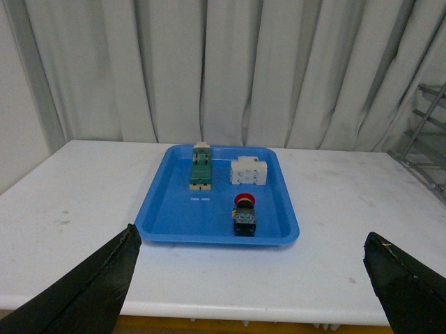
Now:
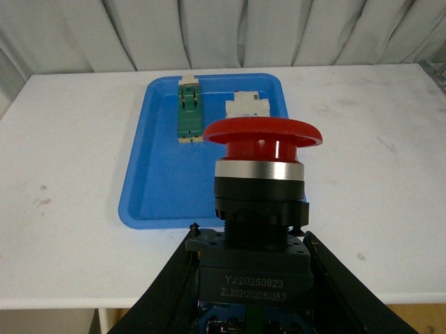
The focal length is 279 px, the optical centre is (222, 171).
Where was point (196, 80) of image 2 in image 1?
[208, 146]
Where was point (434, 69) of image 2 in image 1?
[398, 155]
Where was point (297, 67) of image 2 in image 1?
[289, 149]
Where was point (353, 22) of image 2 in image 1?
[330, 115]
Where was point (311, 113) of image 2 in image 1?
[302, 177]
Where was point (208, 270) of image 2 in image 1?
moved
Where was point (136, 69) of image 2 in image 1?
[157, 142]
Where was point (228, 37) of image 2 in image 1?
[235, 120]
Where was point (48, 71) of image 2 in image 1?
[86, 137]
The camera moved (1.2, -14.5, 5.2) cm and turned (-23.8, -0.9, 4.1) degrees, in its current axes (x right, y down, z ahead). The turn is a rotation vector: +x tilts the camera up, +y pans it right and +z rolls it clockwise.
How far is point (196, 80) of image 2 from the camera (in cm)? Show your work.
In image 1: (208, 146)
Lens distortion: small
Corrected for the turn = (208, 146) rotated by (23.8, 0.9, -4.1) degrees = (204, 18)
Shift in y = 18 - 80 = -62 px
Pixels from centre = 18 - 171 = -153 px
Depth = (focal length * move down - pixels from centre * move ahead) / shift = (279 * (-14.5) - (-153) * 5.2) / (-62) = (-4045.5 - (-795.6)) / (-62) = -3249.9 / (-62) = 52.4 cm
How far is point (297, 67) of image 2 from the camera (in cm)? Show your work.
In image 1: (289, 149)
Lens distortion: small
Corrected for the turn = (289, 149) rotated by (23.8, 0.9, -4.1) degrees = (297, 14)
Shift in y = 14 - 67 = -53 px
Pixels from centre = 14 - 171 = -157 px
Depth = (focal length * move down - pixels from centre * move ahead) / shift = (279 * (-14.5) - (-157) * 5.2) / (-53) = (-4045.5 - (-816.4)) / (-53) = -3229.1 / (-53) = 60.9 cm
